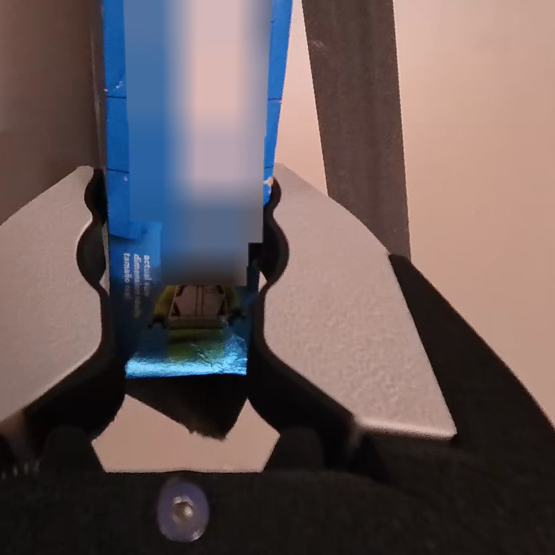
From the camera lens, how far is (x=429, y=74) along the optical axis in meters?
0.254

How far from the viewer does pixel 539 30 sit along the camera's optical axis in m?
0.261

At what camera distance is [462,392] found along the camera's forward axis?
78 millimetres

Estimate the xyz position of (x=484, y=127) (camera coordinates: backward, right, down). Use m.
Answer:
(-0.281, 0.116, -0.093)

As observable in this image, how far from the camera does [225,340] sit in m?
0.115

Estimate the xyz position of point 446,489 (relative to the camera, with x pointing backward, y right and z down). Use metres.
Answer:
(-0.066, 0.019, 0.025)

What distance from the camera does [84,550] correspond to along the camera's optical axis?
0.160 ft

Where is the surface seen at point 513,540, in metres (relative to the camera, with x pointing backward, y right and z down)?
(-0.064, 0.025, 0.028)

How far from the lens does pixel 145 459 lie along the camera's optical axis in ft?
1.095

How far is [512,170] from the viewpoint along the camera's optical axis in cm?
30.1

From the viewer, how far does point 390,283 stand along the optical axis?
0.307 feet

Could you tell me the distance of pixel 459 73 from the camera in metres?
0.260
